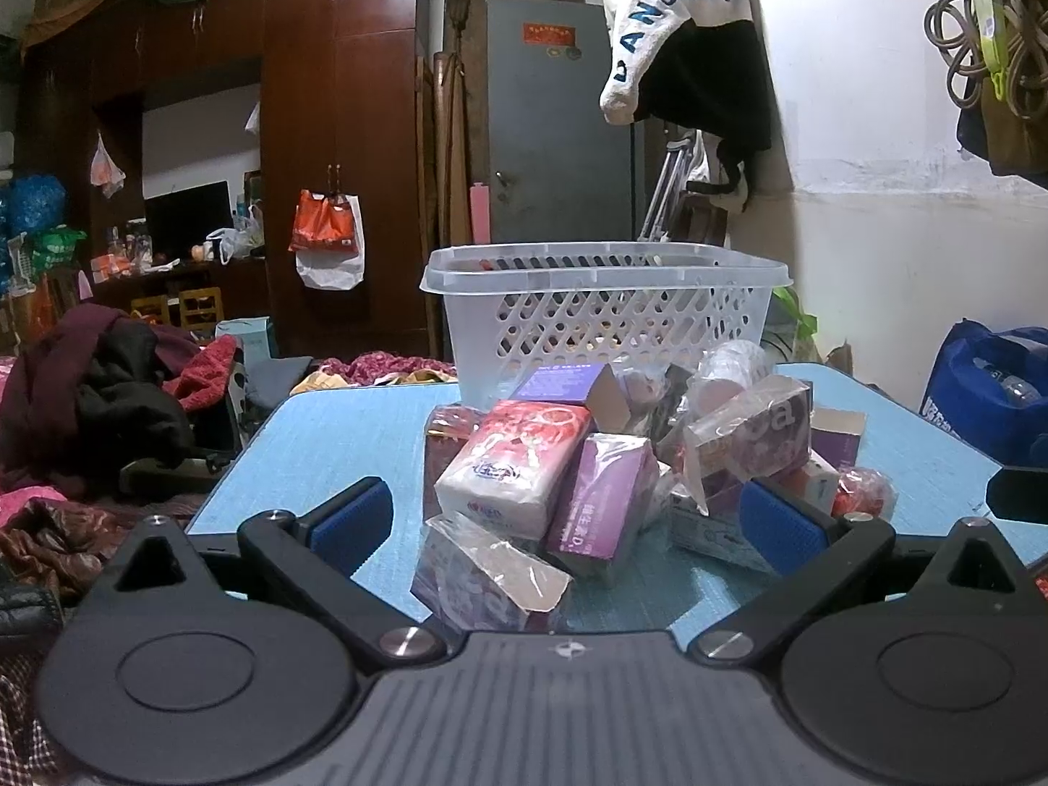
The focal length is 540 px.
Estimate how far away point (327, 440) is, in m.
0.40
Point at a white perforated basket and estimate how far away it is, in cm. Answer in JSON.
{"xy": [607, 309], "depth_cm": 37.9}
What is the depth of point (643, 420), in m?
0.32
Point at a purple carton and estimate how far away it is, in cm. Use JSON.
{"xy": [602, 504], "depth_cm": 23.7}
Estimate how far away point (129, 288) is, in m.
2.13
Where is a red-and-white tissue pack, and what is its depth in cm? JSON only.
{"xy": [513, 460], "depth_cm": 25.1}
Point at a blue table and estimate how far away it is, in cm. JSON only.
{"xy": [335, 447], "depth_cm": 38.4}
